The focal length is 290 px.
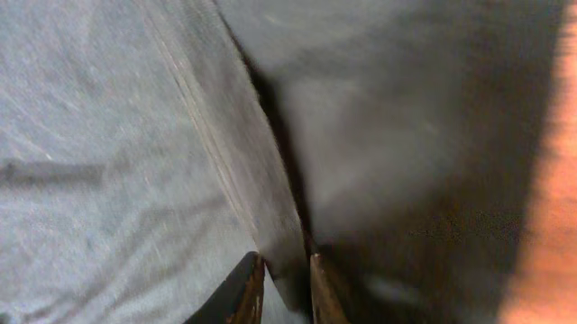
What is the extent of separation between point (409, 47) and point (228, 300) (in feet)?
0.24

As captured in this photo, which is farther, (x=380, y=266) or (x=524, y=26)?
(x=380, y=266)

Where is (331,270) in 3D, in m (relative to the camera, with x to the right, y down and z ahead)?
(0.012, 0.029, 0.076)

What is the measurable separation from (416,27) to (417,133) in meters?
0.03

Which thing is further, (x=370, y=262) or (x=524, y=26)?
(x=370, y=262)

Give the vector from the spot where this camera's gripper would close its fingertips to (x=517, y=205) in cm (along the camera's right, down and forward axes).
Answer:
(5.7, -2.4, -2.4)

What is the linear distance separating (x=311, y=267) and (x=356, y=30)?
7.1 centimetres

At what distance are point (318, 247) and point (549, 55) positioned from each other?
0.08 meters

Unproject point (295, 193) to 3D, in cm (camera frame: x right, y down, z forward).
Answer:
(0.3, 1.0, 9.3)

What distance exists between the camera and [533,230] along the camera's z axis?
0.07m

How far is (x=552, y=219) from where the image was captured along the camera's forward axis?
71 millimetres

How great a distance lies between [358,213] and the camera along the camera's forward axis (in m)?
0.09

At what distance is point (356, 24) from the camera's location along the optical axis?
0.07m

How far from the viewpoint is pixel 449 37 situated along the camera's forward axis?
0.222 ft

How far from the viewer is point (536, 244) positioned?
7.3 centimetres

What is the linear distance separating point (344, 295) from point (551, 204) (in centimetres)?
5.5

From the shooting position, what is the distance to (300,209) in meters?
0.09

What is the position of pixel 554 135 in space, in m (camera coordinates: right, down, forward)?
(0.062, -0.006, 0.067)

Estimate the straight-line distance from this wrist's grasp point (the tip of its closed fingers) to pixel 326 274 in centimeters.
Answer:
2.2

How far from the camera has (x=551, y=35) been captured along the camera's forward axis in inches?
2.46

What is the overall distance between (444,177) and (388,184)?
0.01m

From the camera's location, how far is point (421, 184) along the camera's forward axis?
7.8 cm
